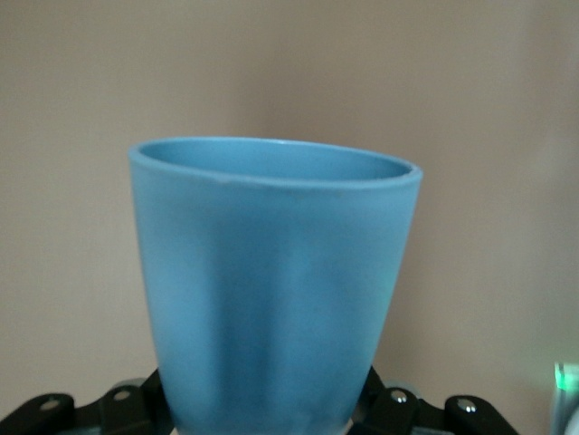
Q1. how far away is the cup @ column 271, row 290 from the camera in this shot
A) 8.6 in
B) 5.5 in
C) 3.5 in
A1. C

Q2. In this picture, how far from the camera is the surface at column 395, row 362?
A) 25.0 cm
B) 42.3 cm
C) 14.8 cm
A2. B

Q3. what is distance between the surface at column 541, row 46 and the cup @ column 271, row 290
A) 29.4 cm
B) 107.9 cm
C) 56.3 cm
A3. C

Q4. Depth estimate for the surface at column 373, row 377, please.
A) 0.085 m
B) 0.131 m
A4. B

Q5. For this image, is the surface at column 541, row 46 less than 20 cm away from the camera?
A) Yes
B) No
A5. B

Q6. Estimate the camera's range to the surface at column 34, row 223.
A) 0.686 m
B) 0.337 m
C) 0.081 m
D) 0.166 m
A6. B

